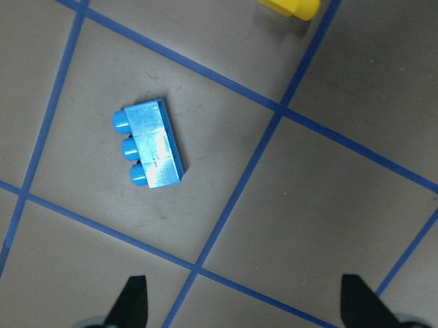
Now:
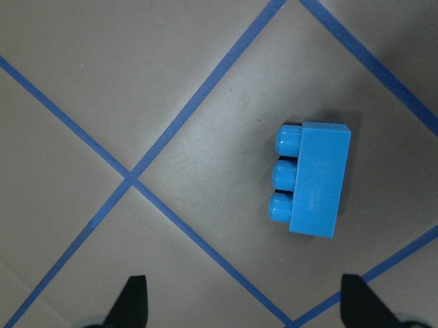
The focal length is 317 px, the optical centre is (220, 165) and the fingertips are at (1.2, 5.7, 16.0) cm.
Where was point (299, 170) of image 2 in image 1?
[136, 141]
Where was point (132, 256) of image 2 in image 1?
[52, 259]
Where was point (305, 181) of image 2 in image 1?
[144, 148]
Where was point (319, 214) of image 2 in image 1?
[164, 168]
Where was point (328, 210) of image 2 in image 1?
[168, 163]
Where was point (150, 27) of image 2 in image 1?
out of view
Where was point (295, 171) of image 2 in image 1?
[135, 143]
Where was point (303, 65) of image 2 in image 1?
[113, 66]
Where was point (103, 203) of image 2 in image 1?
[9, 223]
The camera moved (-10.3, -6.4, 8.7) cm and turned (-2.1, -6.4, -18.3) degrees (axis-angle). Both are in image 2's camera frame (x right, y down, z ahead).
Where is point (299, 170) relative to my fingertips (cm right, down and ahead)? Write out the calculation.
Match in image 1: (136, 141)
Lens distortion: small
Without the rotation = (136, 141) rotated by (2.1, 6.4, 18.3) degrees = (185, 111)
Disparity in x = 185 - 299 = -114 px
Pixels from centre = 185 - 220 = -35 px
Depth = (focal length * move right - pixels from centre * move ahead) / disparity = (317 * (-10.3) - (-35) * 8.7) / (-114) = (-3265.1 - (-304.5)) / (-114) = -2960.6 / (-114) = 26.0 cm
Right of the camera = (x - centre x) * depth / focal length = (299 - 220) * 26.0 / 317 = 6.5 cm
Down from the camera = (y - centre y) * depth / focal length = (170 - 165) * 26.0 / 317 = 0.4 cm
From the fingertips = (right, down, depth) - fingertips = (6.5, 0.4, 26.0) - (1.2, 5.7, 16.0) = (5.3, -5.3, 10.0) cm
Is that point where the fingertips would close? no
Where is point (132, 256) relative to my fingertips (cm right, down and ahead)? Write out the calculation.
Match in image 1: (52, 259)
Lens distortion: small
Without the rotation = (52, 259) rotated by (2.1, 6.4, 18.3) degrees = (78, 194)
Disparity in y = 194 - 256 = -62 px
Pixels from centre = 194 - 165 = 29 px
Depth = (focal length * move down - pixels from centre * move ahead) / disparity = (317 * (-6.4) - 29 * 8.7) / (-62) = (-2028.8 - 252.3) / (-62) = -2281.1 / (-62) = 36.8 cm
Right of the camera = (x - centre x) * depth / focal length = (132 - 220) * 36.8 / 317 = -10.2 cm
Down from the camera = (y - centre y) * depth / focal length = (256 - 165) * 36.8 / 317 = 10.6 cm
From the fingertips = (right, down, depth) - fingertips = (-10.2, 10.6, 36.8) - (1.2, 5.7, 16.0) = (-11.4, 4.9, 20.8) cm
Is that point where the fingertips would close? no
